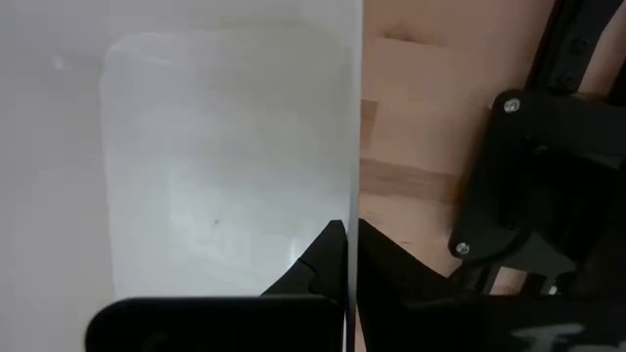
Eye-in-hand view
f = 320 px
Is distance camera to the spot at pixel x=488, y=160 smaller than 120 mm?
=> No
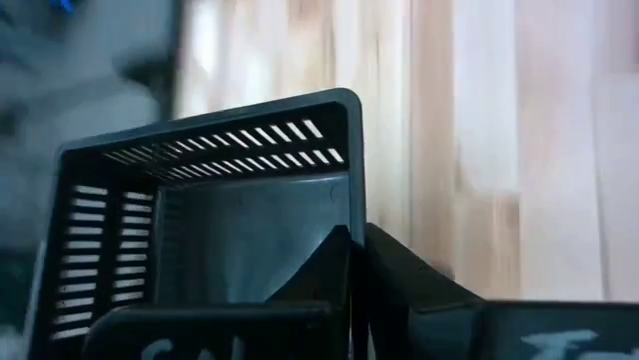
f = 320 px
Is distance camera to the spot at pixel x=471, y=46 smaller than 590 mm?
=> Yes
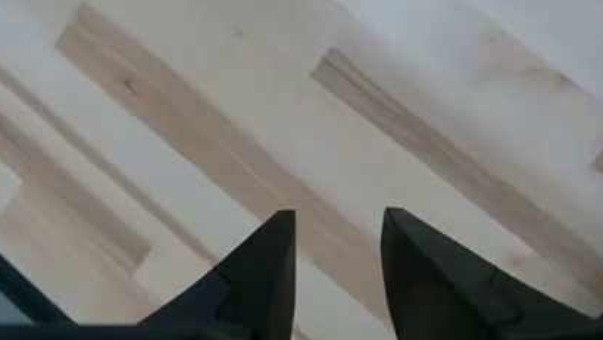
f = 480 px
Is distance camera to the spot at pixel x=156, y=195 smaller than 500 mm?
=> Yes
